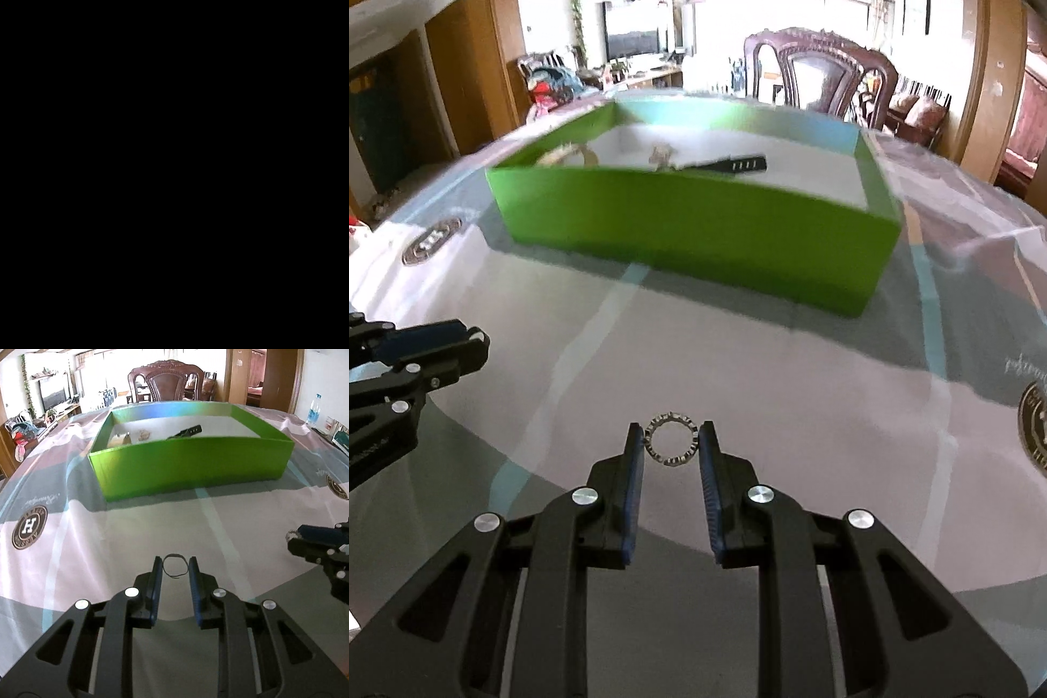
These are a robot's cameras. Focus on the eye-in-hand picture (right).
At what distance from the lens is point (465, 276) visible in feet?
0.702

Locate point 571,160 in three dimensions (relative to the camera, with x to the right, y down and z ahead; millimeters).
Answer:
(-102, -158, 228)

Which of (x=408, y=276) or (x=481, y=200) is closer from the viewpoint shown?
(x=408, y=276)

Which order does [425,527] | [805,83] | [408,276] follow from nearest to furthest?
[425,527] → [408,276] → [805,83]

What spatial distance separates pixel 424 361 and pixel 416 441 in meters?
0.043

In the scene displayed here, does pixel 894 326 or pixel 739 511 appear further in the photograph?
pixel 894 326

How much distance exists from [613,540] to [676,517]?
6.9cm

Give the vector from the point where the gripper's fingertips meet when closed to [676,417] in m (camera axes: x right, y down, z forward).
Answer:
(0.000, -0.008, 0.004)

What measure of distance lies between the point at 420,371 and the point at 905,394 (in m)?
0.244

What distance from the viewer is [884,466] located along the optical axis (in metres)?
0.139

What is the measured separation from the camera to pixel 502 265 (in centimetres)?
22.4

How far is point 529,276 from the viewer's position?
0.216m

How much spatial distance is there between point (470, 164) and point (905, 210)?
0.650 metres

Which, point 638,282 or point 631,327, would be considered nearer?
point 631,327

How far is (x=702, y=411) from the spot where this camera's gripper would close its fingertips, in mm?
31

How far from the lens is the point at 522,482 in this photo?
13.2 centimetres

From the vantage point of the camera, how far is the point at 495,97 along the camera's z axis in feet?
6.519

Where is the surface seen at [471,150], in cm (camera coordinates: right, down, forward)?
(-258.6, -234.3, 265.7)

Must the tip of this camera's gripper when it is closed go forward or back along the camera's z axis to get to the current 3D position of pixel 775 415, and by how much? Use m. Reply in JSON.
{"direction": "forward", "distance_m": 0.028}

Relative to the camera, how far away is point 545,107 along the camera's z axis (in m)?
2.116

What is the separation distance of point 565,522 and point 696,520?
0.076 m

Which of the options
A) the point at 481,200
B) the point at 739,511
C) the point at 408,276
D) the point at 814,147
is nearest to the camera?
the point at 739,511

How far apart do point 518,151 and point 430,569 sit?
0.280 meters

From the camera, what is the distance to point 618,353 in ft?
0.583

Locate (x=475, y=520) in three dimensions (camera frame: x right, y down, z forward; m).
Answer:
(-0.052, 0.042, 0.058)

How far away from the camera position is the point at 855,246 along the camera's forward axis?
155 mm

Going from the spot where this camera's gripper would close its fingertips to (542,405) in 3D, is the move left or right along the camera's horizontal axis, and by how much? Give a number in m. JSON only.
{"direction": "left", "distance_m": 0.072}
